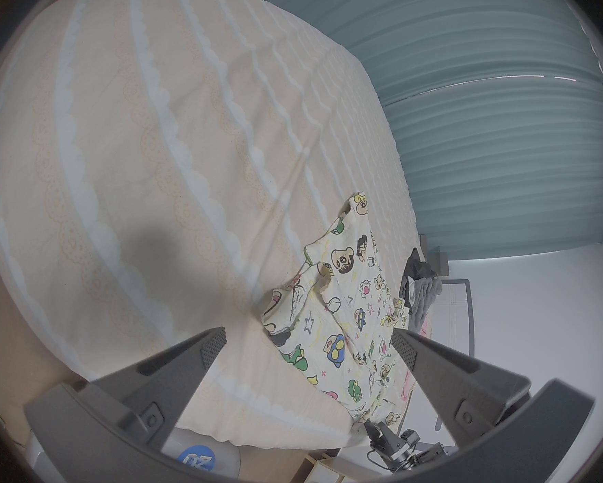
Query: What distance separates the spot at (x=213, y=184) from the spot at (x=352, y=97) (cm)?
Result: 58.1 centimetres
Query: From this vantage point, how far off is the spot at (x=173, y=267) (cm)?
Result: I'd estimate 10.8 centimetres.
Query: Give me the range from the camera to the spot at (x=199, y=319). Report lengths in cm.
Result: Close to 11.6 centimetres.
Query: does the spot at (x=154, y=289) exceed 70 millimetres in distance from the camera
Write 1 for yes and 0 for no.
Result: 1
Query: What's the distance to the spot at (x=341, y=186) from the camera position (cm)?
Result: I'd say 31.1 centimetres.
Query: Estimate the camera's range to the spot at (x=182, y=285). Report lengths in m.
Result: Maybe 0.111 metres.
